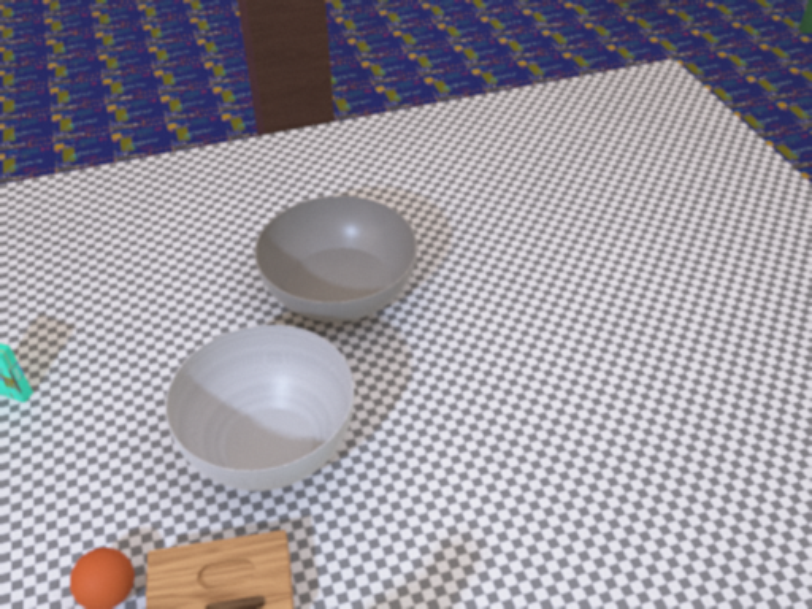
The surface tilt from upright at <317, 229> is 33°.
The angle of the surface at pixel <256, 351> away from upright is 18°.
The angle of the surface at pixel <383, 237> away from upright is 33°.
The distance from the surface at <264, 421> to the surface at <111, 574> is 185 millimetres.
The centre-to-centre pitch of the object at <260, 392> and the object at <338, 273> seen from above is 202 millimetres.
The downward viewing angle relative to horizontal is 45°.
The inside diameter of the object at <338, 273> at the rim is 155 millimetres.
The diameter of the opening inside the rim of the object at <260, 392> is 146 millimetres.
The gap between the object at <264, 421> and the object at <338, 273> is 49 millimetres.
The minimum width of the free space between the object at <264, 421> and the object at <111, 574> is 78 millimetres.
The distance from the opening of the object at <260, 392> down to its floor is 67 millimetres.
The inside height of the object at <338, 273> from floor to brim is 49 millimetres.
